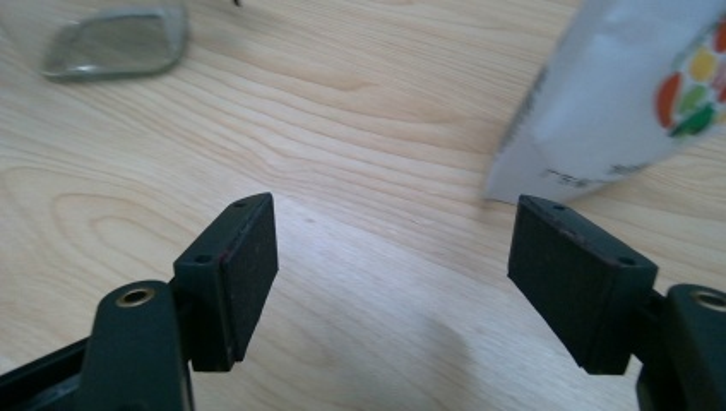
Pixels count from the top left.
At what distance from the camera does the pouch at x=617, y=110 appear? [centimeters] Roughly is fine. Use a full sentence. The estimated depth of the pouch at x=617, y=110 from the camera is 11 cm.
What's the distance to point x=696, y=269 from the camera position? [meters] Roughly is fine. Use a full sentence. Point x=696, y=269 appears at a camera distance of 0.14 m.
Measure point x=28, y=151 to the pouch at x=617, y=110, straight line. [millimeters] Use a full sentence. Measured point to point, point x=28, y=151 and the pouch at x=617, y=110 are 225 mm apart.
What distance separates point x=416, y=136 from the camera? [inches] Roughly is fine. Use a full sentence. Point x=416, y=136 is at a depth of 7 in.
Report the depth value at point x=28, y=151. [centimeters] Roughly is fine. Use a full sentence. From the lens, point x=28, y=151 is about 16 cm away.
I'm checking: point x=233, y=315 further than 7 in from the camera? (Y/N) N
